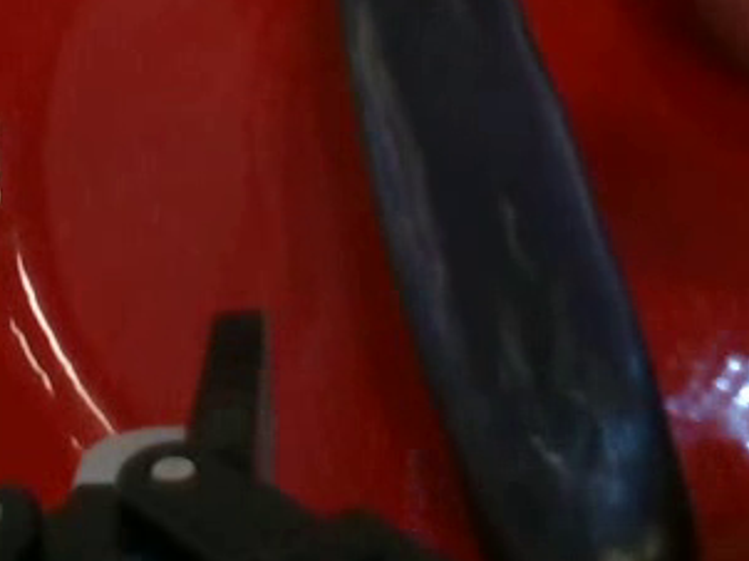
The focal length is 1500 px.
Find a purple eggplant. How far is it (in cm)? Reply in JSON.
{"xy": [509, 284], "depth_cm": 24.6}
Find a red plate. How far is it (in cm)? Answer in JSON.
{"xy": [85, 142], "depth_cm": 31.0}
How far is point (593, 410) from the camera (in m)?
0.24
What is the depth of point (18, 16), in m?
0.32
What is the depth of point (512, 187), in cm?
25.2
